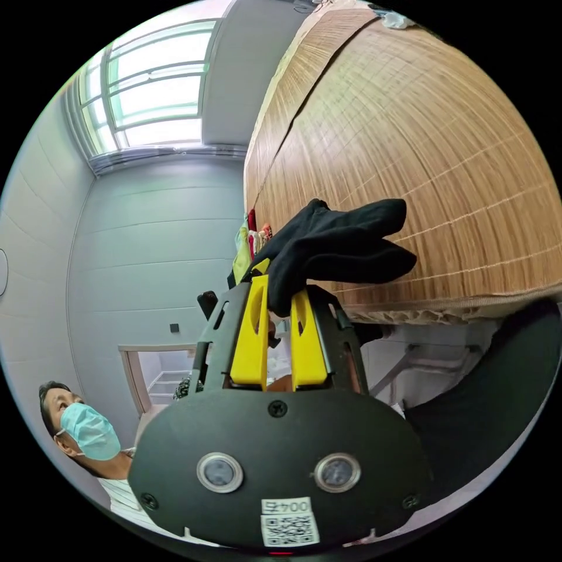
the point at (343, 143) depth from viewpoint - 0.30 meters
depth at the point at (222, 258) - 2.01 meters
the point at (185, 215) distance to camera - 1.88 meters
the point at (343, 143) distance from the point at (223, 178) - 2.45 meters
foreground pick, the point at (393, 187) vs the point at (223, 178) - the point at (393, 187)
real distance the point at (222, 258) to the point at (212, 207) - 0.77 meters
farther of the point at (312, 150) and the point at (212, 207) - the point at (212, 207)
